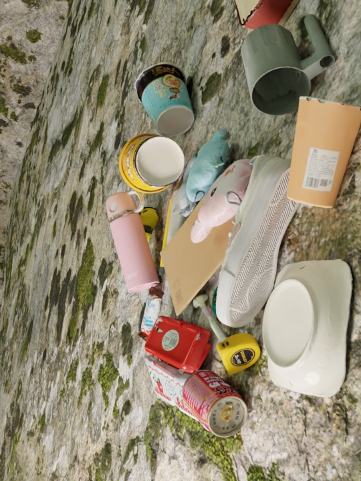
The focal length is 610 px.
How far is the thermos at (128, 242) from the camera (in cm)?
122.8
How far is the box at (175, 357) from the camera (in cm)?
103.2
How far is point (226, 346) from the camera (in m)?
0.94
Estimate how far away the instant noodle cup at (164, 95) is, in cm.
121.7
